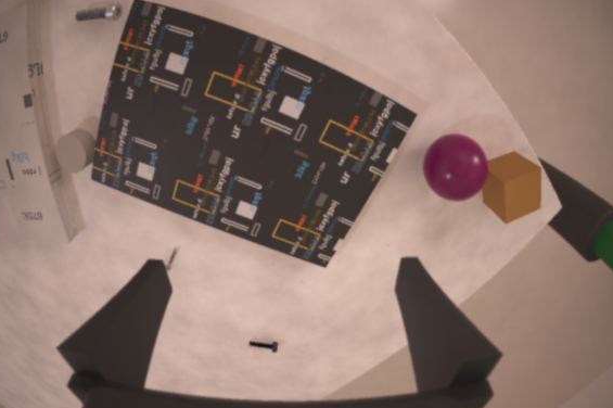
Aligning the TCP with the book near x=242, y=132 requires a shift to the left.
For pointing at the bolt near x=265, y=345, the required shift in the wrist image is down.
Relative to the end effector, the cylinder falls on the left.
For the TCP to aim directly at the bolt near x=100, y=13, the required in-plane correction is one hundred fifty-two millimetres to the left and one hundred thirty-seven millimetres up.
Measured from the fingertips in the gripper frame, the ball lies one hundred twenty-three millimetres to the right, eight millimetres up and one hundred nine millimetres forward.
